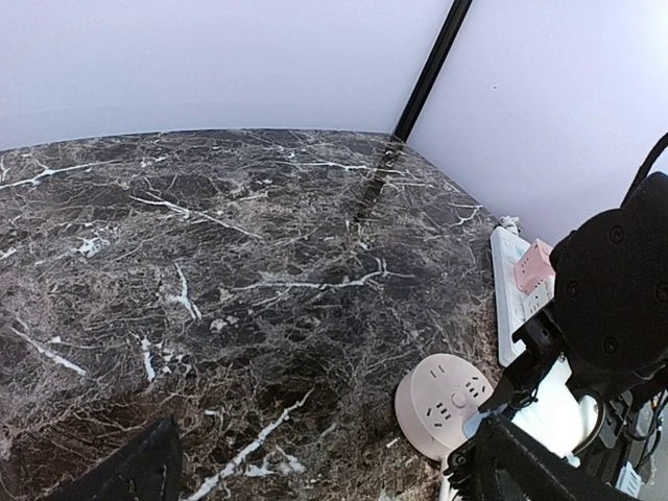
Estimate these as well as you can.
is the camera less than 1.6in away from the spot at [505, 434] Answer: no
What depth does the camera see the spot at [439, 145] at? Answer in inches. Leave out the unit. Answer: 33.3
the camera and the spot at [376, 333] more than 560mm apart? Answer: no
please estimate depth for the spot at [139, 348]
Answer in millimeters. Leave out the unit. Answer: 256
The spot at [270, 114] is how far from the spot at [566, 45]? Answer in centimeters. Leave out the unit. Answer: 63.7
